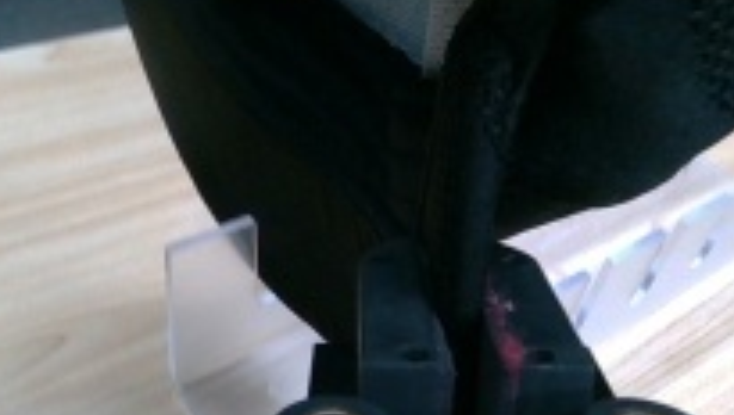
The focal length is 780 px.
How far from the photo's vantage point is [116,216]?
30.8 cm

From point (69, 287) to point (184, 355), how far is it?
0.206 ft

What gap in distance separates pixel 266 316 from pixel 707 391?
169 mm

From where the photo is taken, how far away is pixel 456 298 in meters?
0.090

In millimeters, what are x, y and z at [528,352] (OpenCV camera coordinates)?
(17, 15, 80)

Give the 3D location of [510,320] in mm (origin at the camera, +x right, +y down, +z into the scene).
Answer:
(16, 13, 88)

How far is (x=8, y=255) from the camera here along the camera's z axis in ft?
0.932

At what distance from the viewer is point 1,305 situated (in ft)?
0.875

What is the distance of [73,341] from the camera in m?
0.261

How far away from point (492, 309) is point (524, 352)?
0.036 ft

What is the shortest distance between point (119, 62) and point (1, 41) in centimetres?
123.9

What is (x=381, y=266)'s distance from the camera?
0.335 feet

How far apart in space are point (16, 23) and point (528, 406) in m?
1.640

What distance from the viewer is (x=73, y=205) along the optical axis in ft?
1.010

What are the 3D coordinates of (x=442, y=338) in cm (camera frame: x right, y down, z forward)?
(0.8, 1.4, 8.4)

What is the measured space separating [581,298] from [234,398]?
0.117 meters

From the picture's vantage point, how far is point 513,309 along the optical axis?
0.090m

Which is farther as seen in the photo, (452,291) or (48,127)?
(48,127)

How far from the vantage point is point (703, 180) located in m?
0.390

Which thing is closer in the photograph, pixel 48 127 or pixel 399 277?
pixel 399 277
